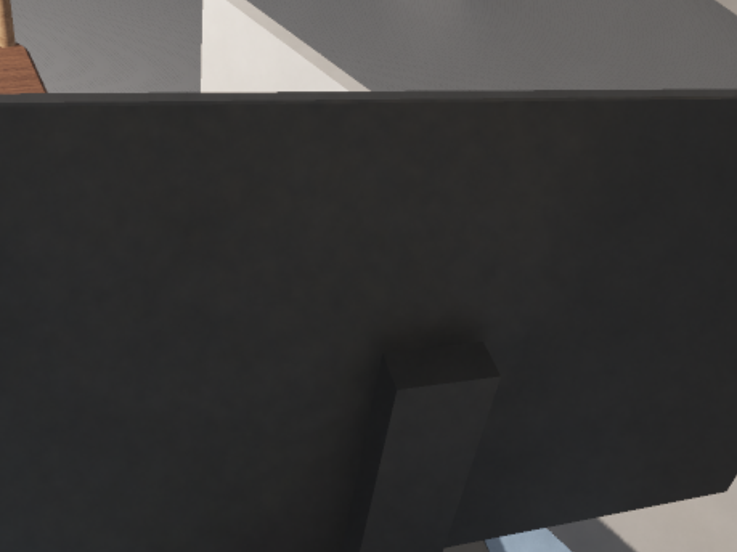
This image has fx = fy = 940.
So how far away from us is the monitor located at (x=291, y=344) in this picture, in mm? Number only.
Answer: 448
how far past the surface at (x=591, y=453) is the surface at (x=591, y=541), depth-wise
Answer in mm. Number only.
Answer: 290
From the camera's viewpoint, is the surface at (x=466, y=409) closer in than the surface at (x=504, y=130)? Reply YES or NO.
Answer: NO
Estimate the extra distance from the camera to the surface at (x=527, y=549) compared with the surface at (x=244, y=278). Answer in mm. Number only.
Answer: 310
Depth estimate for the surface at (x=342, y=509), please. Answer in mm. Number only.
Answer: 554
Estimate the distance that separates the surface at (x=591, y=541) and the monitor located at (x=291, y=344). Answer in mm. Number only.
Answer: 547
